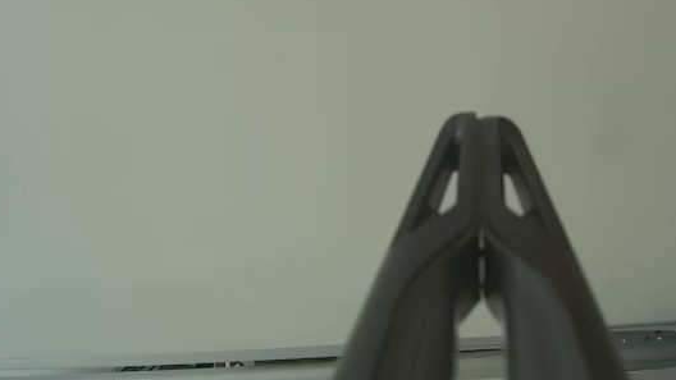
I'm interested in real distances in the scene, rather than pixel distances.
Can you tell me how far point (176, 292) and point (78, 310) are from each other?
13.2cm

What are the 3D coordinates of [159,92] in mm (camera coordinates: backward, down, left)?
(-706, -106, 187)

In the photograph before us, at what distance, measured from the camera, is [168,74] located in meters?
0.694

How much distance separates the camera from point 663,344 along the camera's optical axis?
891 mm

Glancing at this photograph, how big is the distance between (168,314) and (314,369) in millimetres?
207

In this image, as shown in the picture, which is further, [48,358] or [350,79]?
[48,358]

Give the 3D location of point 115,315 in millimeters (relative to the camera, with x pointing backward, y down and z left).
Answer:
(-929, 159, 283)

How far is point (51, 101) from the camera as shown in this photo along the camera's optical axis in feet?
2.364

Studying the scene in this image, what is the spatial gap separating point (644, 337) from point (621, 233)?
0.203 meters

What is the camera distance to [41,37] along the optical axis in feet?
2.202

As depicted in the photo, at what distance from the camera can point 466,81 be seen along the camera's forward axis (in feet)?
2.219

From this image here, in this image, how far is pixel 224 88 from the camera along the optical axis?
0.701 meters

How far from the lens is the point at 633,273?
0.842m

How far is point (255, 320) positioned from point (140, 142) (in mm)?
307

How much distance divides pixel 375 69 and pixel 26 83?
1.189ft

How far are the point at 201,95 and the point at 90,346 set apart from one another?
0.444 m

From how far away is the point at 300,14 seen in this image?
2.108ft

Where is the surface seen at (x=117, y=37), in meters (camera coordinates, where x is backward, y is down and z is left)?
(-0.668, -0.156, 0.221)

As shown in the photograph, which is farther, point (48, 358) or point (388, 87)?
point (48, 358)

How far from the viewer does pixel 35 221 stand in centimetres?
82.9

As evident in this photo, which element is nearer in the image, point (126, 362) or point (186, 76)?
point (186, 76)
